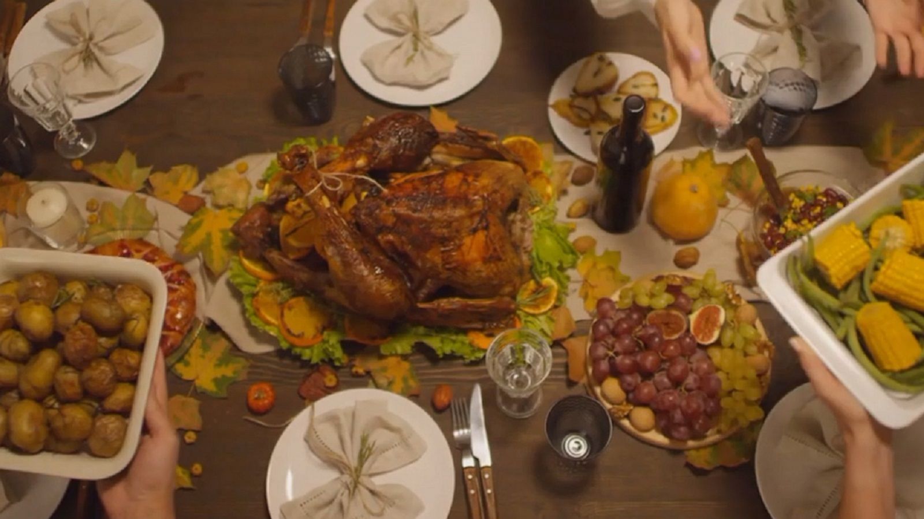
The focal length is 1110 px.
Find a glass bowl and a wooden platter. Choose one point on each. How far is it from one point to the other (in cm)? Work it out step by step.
Glass bowl: at (788, 188), depth ≈ 169.8 cm
Wooden platter: at (655, 432), depth ≈ 159.2 cm
Offset across the image ≈ 42.0 cm
Depth offset = 169.8 - 159.2 = 10.6 cm
Distance = sqrt(offset across the image^2 + depth offset^2) = sqrt(42.0^2 + 10.6^2) = 43.3 cm
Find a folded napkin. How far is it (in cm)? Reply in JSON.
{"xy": [358, 463], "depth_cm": 157.0}
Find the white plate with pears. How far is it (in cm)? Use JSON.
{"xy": [605, 98], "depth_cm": 180.0}
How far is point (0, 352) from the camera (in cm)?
130.3
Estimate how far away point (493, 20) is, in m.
1.885
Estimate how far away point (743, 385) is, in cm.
156.6
